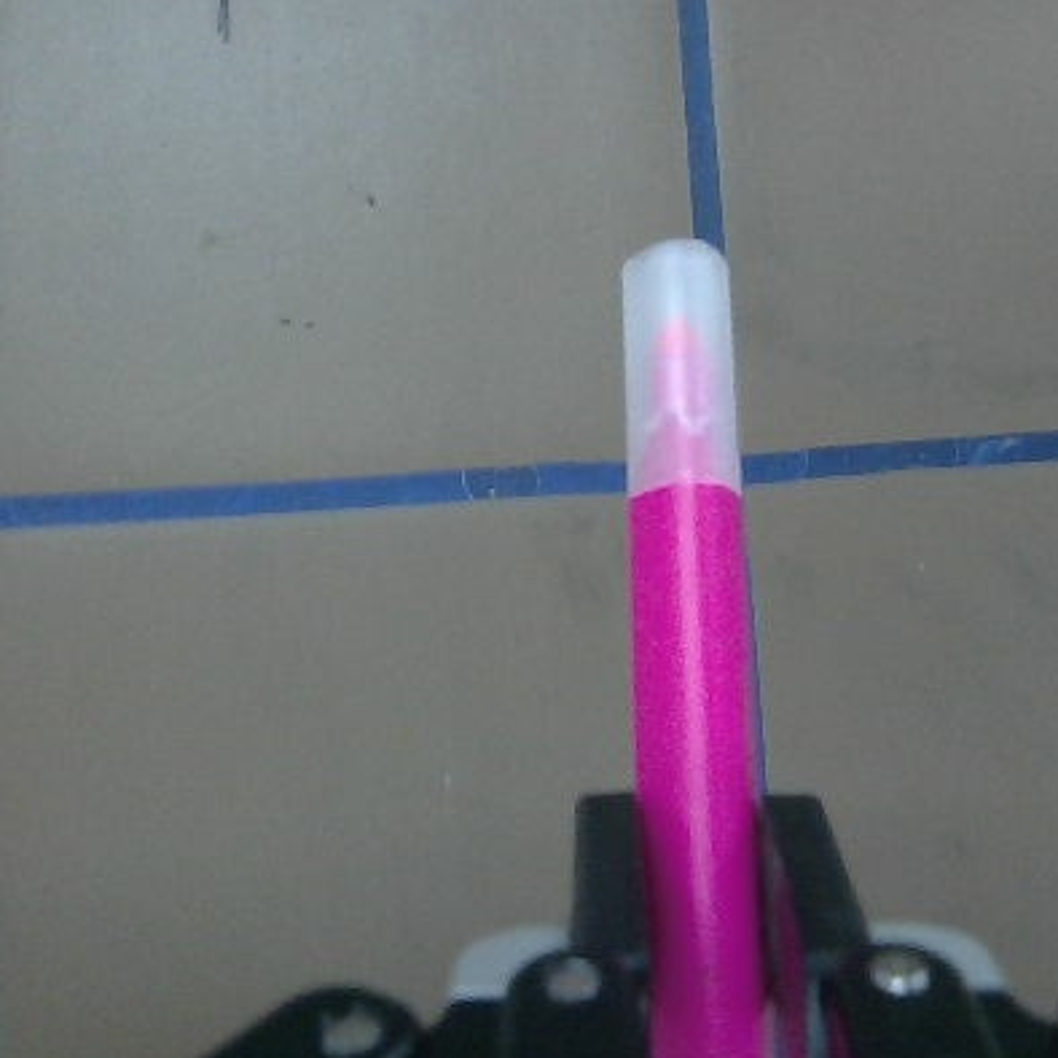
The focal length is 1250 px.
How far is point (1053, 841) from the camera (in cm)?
40.5
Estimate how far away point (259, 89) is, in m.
0.41
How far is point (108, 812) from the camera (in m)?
0.38
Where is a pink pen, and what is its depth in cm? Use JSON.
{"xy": [694, 675], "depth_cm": 15.4}
